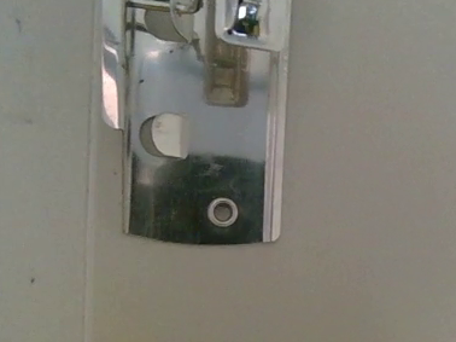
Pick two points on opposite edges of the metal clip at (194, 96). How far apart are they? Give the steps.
True size ≈ 3.6 cm
Edges: (101, 96), (286, 96)
Size in pixels = 286 - 101 = 185 px
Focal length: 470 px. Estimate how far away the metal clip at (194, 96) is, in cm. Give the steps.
Depth = focal length * true size / size in pixels = 470 * 3.6 / 185 = 9.1 cm
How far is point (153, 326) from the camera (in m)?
0.092
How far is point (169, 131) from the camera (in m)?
0.091
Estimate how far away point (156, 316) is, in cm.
9.2
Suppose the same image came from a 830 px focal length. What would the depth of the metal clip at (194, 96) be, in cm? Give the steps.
Depth = focal length * true size / size in pixels = 830 * 3.6 / 185 = 16.2 cm
